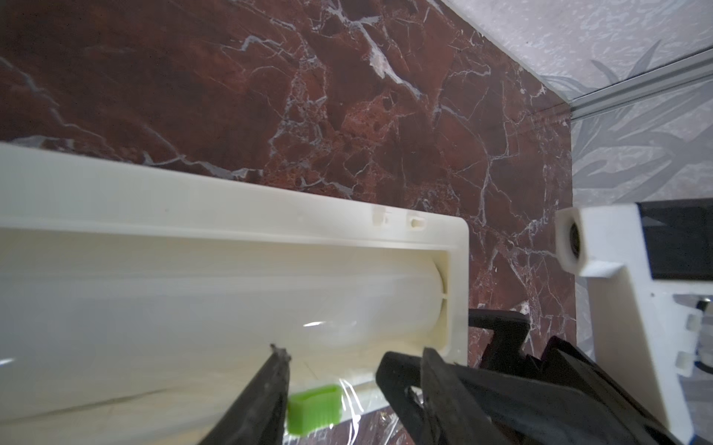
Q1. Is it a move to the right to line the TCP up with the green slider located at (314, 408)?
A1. No.

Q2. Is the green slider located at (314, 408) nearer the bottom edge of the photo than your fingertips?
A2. Yes.

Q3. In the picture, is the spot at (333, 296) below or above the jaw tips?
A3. Above.

